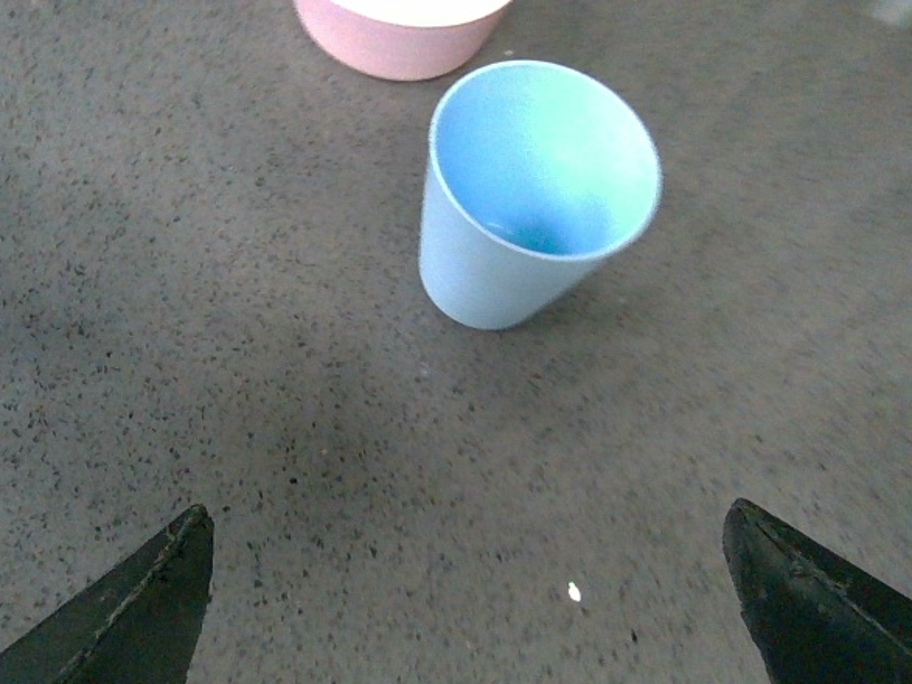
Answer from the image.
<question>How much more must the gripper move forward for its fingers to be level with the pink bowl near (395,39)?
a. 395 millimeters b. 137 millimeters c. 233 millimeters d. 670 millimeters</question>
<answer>c</answer>
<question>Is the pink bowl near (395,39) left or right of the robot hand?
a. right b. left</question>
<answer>b</answer>
